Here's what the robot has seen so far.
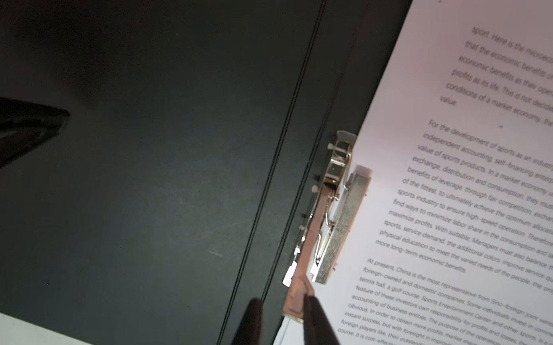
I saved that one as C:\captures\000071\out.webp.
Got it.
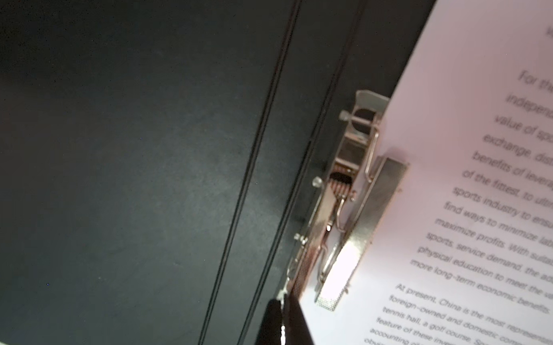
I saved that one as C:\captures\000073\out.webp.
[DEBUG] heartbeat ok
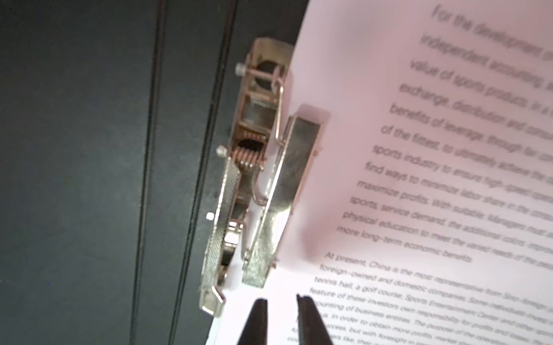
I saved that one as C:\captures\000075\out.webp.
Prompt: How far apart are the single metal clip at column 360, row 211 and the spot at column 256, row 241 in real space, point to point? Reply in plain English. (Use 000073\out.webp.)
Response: That's roughly 46 millimetres.

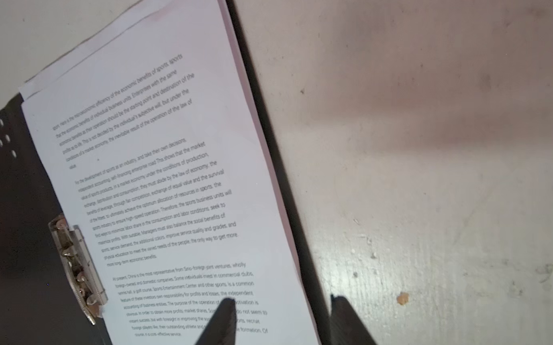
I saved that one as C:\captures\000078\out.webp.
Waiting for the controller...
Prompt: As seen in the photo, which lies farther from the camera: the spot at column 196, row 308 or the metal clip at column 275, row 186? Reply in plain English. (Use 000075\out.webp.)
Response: That would be the spot at column 196, row 308.

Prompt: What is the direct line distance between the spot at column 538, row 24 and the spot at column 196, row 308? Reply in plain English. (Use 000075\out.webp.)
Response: Best guess: 156 millimetres.

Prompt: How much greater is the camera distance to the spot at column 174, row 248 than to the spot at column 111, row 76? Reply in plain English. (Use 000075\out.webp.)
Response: About 30 millimetres further away.

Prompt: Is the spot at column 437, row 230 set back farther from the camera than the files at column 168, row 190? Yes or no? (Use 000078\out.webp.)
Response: no

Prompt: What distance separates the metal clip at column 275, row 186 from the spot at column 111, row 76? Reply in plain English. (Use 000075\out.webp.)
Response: Roughly 61 millimetres.

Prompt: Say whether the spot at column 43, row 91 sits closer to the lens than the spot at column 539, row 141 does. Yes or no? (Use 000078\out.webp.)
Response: no

